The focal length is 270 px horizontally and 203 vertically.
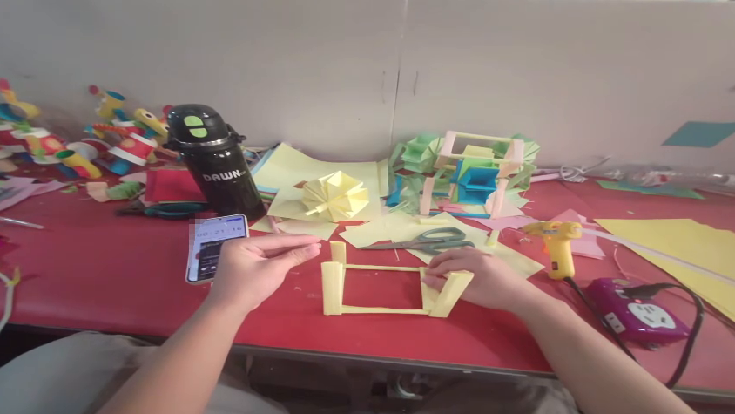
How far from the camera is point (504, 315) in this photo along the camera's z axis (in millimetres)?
307

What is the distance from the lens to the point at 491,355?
27.1 centimetres

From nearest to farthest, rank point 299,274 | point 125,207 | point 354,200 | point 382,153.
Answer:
point 299,274 → point 354,200 → point 125,207 → point 382,153

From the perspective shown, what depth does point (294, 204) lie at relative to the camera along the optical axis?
53.6 cm

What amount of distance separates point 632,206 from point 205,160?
2.777 ft

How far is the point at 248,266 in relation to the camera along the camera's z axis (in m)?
0.253

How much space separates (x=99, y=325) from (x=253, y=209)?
293 millimetres

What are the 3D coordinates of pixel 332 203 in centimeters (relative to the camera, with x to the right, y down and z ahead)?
(-6.0, -0.5, 47.0)

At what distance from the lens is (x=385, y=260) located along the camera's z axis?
0.402 metres

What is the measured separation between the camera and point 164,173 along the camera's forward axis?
21.15 inches

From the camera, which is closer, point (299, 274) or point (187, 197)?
point (299, 274)

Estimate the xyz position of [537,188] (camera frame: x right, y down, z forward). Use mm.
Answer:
(401, -54, 665)

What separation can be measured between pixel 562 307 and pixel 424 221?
0.270 meters

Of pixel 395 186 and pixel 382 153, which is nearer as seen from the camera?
pixel 395 186

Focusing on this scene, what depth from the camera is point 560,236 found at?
14.67 inches

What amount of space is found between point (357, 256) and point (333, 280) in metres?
0.131

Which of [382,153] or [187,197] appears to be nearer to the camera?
[187,197]

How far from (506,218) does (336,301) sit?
1.309ft

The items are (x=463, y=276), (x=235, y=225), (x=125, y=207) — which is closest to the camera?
(x=463, y=276)

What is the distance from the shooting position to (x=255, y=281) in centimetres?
25.0

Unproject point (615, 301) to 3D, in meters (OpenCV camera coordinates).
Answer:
(0.303, 0.154, 0.315)

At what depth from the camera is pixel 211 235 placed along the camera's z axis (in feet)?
1.305

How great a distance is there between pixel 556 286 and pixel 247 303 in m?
0.402
